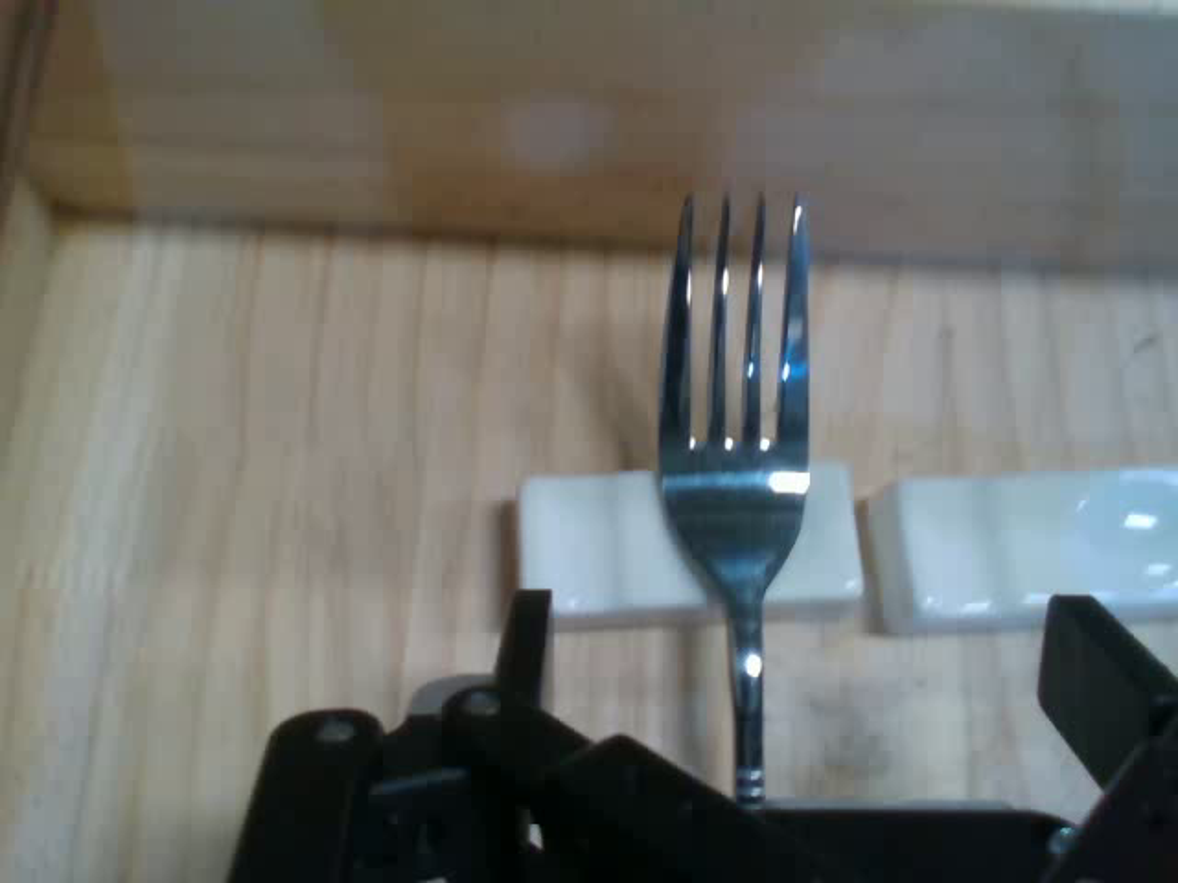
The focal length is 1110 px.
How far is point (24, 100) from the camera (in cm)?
18.0
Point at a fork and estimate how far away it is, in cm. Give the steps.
Position in the image: (733, 492)
Opposite edges: (663, 501), (803, 501)
Apparent size = 803 − 663 = 140 px
True size ≈ 3.0 cm
Depth = focal length × true size ÷ apparent size = 1110 × 3.0 ÷ 140 = 23.8 cm
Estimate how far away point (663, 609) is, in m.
0.236
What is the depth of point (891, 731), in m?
0.242
